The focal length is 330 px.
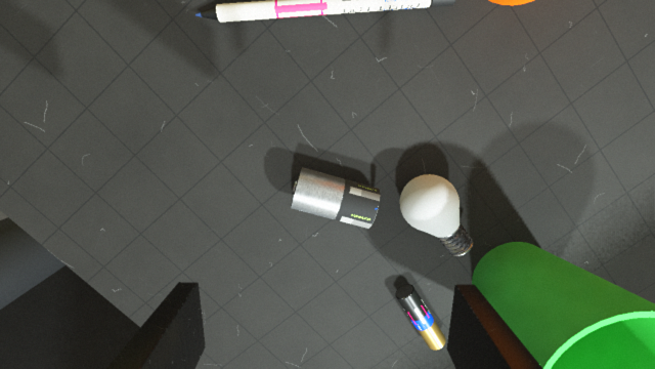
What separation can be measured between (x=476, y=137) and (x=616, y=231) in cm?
12.3

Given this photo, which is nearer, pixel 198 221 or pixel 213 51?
pixel 213 51

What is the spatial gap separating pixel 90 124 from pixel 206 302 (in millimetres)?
139

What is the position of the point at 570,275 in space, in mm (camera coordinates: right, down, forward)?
(128, 48, 176)

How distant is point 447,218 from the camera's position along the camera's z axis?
190 mm

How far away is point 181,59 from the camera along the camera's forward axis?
19.6 cm

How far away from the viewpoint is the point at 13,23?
0.189 metres

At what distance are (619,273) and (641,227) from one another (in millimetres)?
36

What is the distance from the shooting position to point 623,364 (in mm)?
183

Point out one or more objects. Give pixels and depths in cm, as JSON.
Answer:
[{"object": "bulb", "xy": [436, 211], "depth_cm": 18.7}, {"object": "pen", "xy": [309, 8], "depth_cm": 18.2}, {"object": "battery", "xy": [336, 198], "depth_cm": 19.4}, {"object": "cup", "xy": [566, 311], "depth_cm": 15.4}]

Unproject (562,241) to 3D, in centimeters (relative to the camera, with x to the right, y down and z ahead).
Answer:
(16.3, 3.9, 23.2)

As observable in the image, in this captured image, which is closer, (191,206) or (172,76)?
(172,76)

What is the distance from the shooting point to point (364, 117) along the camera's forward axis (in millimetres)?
207

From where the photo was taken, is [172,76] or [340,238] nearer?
[172,76]

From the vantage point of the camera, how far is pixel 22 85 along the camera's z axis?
0.651 ft

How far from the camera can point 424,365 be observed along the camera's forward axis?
258 mm

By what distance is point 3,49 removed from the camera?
0.193 meters

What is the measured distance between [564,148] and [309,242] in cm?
17.6
